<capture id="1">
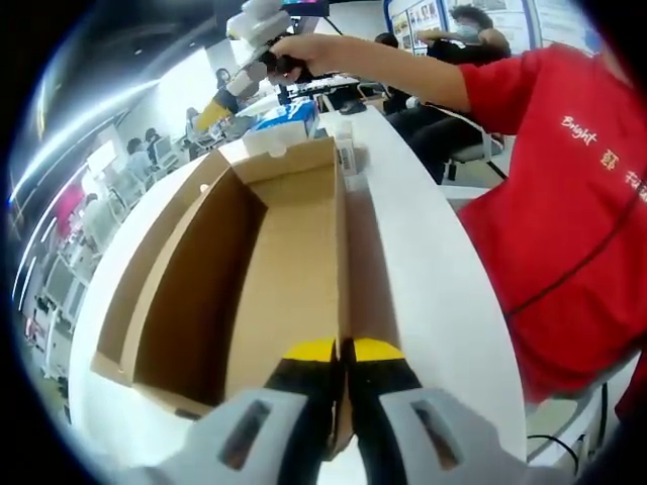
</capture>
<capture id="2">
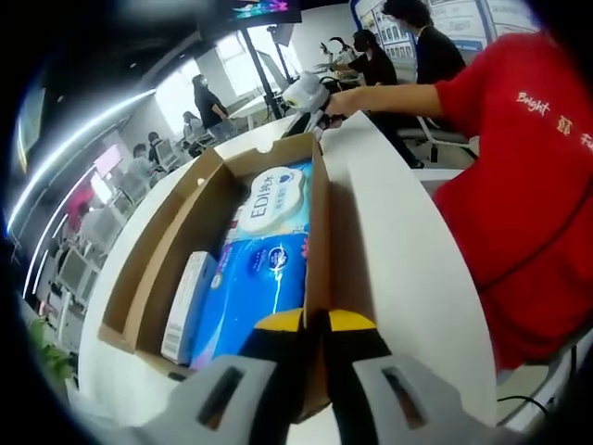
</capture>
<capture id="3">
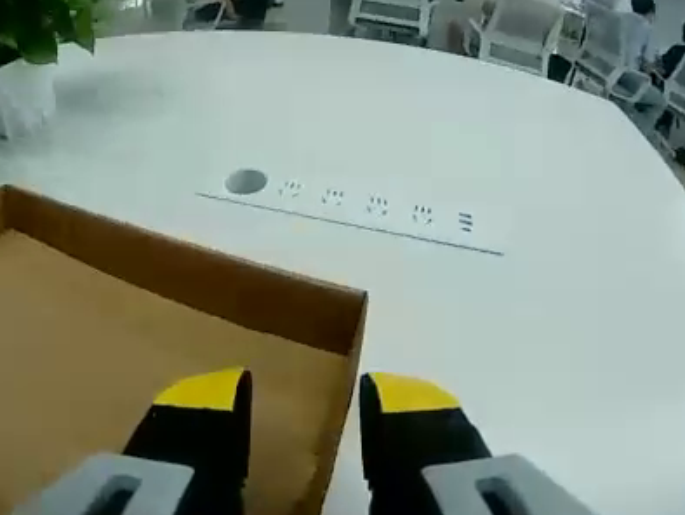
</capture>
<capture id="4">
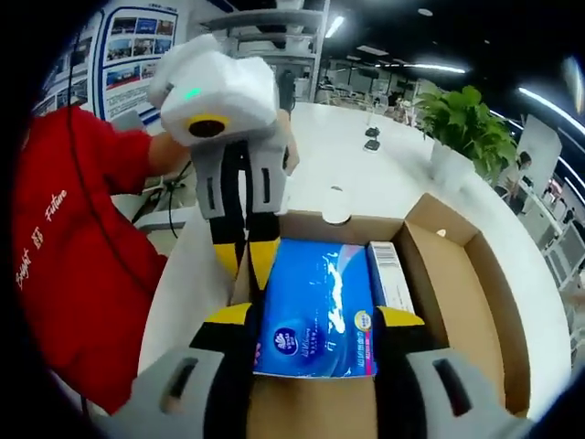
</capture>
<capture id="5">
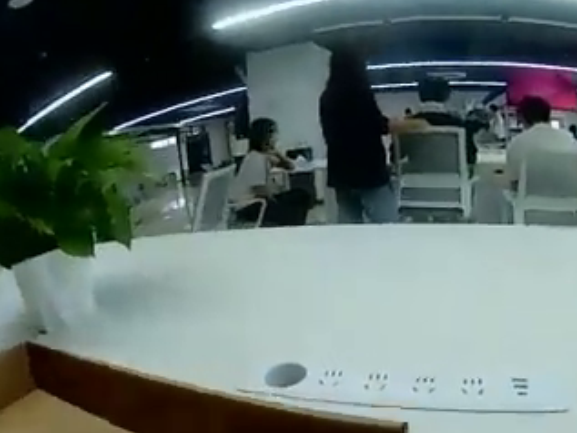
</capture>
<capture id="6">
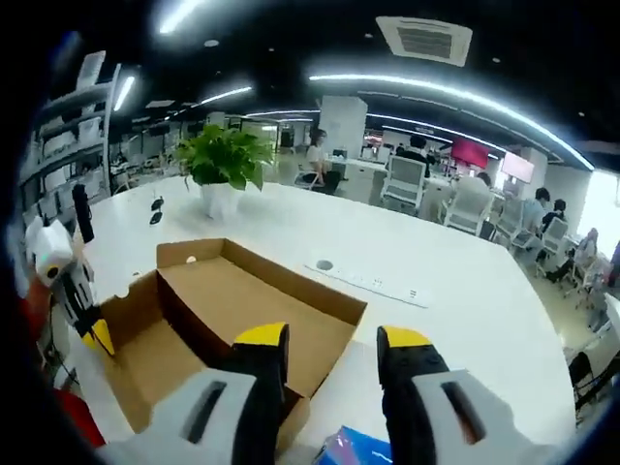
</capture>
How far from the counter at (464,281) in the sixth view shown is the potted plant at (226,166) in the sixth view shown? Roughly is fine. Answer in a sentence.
Measured in 3D, the distance from the potted plant at (226,166) in the sixth view shown to the counter at (464,281) in the sixth view shown is 793 millimetres.
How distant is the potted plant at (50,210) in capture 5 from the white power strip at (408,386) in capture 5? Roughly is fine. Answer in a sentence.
Between the white power strip at (408,386) in capture 5 and the potted plant at (50,210) in capture 5, the distance is 537 millimetres.
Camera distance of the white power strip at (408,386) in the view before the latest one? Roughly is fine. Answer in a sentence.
The white power strip at (408,386) in the view before the latest one sits 292 millimetres from the camera.
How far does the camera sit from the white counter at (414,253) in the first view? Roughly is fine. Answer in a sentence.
The scene depth at the white counter at (414,253) in the first view is 220 millimetres.
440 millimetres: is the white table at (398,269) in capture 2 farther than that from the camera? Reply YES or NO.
NO.
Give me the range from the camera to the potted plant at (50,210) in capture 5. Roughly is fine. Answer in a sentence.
In camera coordinates, the potted plant at (50,210) in capture 5 has a depth of 501 millimetres.
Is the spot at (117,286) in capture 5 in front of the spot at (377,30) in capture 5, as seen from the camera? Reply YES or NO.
YES.
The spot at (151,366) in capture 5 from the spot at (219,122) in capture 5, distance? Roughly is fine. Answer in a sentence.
The 3D distance between the spot at (151,366) in capture 5 and the spot at (219,122) in capture 5 comes to 4917 millimetres.
